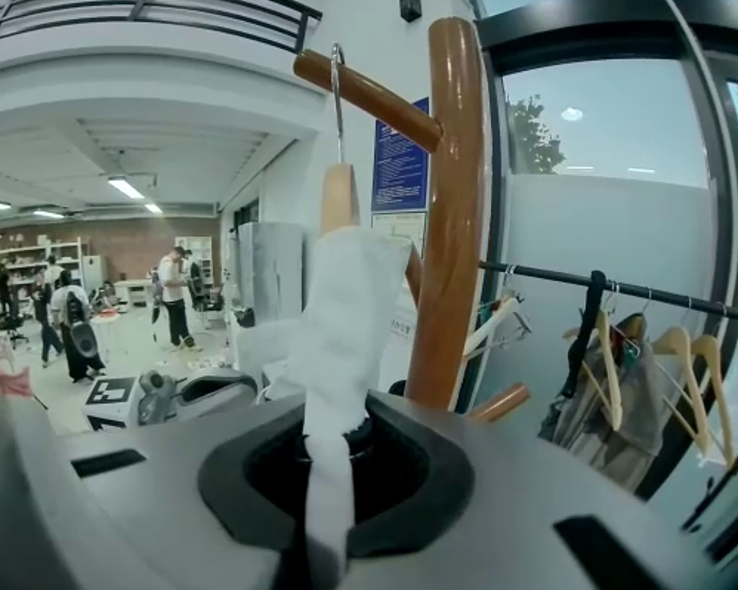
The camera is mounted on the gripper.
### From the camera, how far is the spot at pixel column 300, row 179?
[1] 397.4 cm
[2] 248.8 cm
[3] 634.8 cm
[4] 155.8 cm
4

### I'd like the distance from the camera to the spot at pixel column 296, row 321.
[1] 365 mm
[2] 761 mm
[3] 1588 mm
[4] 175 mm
3

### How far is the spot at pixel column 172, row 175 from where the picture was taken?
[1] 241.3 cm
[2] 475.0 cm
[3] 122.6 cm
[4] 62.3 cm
1

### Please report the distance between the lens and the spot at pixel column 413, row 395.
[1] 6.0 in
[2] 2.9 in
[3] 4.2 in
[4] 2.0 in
1

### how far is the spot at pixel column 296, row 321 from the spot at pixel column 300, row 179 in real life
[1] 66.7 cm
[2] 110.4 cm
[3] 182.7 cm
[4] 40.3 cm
2

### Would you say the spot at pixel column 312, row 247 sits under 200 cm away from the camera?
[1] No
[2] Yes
2

